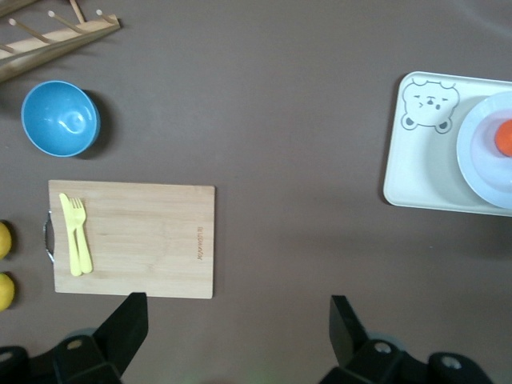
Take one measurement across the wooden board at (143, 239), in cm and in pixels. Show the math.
True size ≈ 32.3 cm
Edges: (55, 236), (213, 242)
Apparent size = √((213 − 55)² + (242 − 236)²) = 158 px
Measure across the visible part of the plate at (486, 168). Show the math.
True size ≈ 20.1 cm
Edges: (484, 99), (484, 199)
Apparent size = 199 − 99 = 100 px
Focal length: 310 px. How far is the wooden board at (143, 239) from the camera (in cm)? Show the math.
Distance from the camera = focal length × true size / apparent size = 310 × 32.3 / 158 = 63.4 cm
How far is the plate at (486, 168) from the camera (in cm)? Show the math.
Distance from the camera = focal length × true size / apparent size = 310 × 20.1 / 100 = 62.3 cm
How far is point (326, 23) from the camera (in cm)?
58.9
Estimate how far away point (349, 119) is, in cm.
61.6
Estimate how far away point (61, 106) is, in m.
0.584
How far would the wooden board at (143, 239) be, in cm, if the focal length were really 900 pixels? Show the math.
Distance from the camera = focal length × true size / apparent size = 900 × 32.3 / 158 = 184.0 cm
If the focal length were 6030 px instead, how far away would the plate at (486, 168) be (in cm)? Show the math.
Distance from the camera = focal length × true size / apparent size = 6030 × 20.1 / 100 = 1212.0 cm
